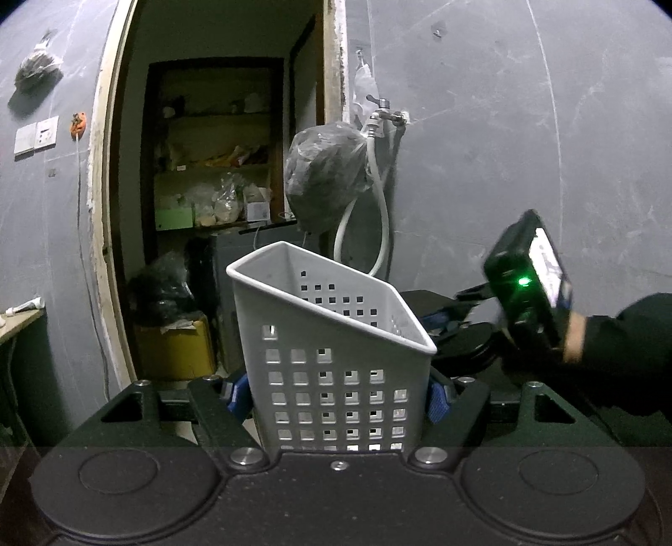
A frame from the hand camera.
Depth of point 557,137 from the viewer? Round it.
Answer:
about 38 centimeters
Compute the depth of point 364,293 in camera coordinates. Round it.
Answer:
about 21 centimeters
please estimate depth for point 145,270
Round it.
Answer:
about 161 centimeters
Along the viewing direction, how far away is point 249,297? Round it.
Answer:
about 11 centimeters
Is point 455,288 nearer to the camera than point 160,272, or the other way round?
Answer:
point 455,288
Does point 400,204 fall at a range of less than 30 centimeters from the camera?
Answer:
no
